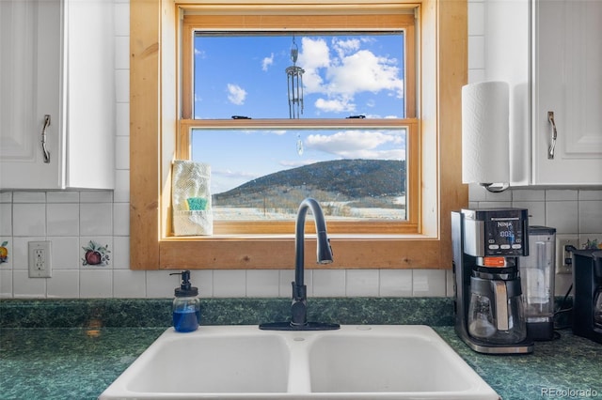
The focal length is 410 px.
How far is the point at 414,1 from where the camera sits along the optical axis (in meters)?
1.58

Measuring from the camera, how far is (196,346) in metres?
1.30

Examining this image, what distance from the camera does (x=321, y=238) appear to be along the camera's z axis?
1.12 m

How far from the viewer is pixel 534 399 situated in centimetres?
89

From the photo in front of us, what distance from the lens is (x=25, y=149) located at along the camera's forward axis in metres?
1.13

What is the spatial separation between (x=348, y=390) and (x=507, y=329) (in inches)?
19.9

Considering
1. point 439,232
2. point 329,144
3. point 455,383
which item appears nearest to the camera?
point 455,383

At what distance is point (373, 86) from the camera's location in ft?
5.52

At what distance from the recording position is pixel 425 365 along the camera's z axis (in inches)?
49.6

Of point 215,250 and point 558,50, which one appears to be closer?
point 558,50

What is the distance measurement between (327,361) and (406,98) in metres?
1.05

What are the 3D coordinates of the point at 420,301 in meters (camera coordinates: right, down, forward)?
(0.41, 0.35, 1.41)

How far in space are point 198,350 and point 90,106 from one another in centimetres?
83

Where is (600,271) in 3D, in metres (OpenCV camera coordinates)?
(0.89, 0.21, 1.23)

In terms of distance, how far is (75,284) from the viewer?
4.75 feet

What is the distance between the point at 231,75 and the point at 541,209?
1278 millimetres

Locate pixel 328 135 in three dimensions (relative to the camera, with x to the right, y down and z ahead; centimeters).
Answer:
(11, -26, 167)

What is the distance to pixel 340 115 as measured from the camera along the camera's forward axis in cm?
167

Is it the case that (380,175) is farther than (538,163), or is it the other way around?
(380,175)

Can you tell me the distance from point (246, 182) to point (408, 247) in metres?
0.69

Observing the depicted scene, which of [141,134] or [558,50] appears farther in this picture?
[141,134]

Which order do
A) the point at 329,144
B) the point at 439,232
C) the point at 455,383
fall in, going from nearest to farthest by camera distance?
the point at 455,383, the point at 439,232, the point at 329,144

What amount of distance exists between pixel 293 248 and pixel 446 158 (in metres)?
0.61
